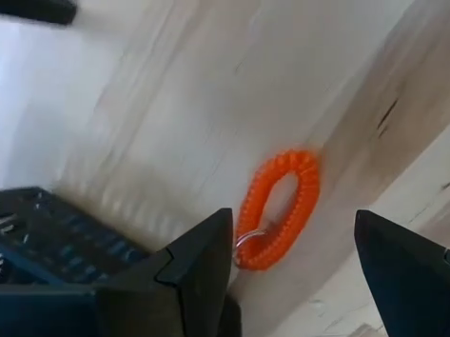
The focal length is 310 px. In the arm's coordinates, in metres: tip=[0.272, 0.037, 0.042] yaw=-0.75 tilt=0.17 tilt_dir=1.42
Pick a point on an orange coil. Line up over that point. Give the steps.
Orange coil: pixel (264, 250)
Where the gripper would land: (293, 200)
Offset right in the picture ~ -0.014 m
Offset up in the picture ~ -0.025 m
Picture right, in the arm's axes = (cos(yaw), sin(yaw)) = (cos(-0.75), sin(-0.75)) = (0.732, -0.682)
Picture up, in the arm's axes = (-sin(yaw), cos(yaw)) = (0.682, 0.732)
Move = offset right * picture right + offset up * picture up = -0.014 * (0.732, -0.682) + (-0.025) * (0.682, 0.732) = (-0.027, -0.009) m
Target = tip + move = (0.272, 0.037) + (-0.027, -0.009) = (0.245, 0.028) m
Length of the move = sqrt((-0.027)**2 + (-0.009)**2) = 0.028 m
Lined up to begin with (within 0.02 m)? 0.028 >= 0.02, so no
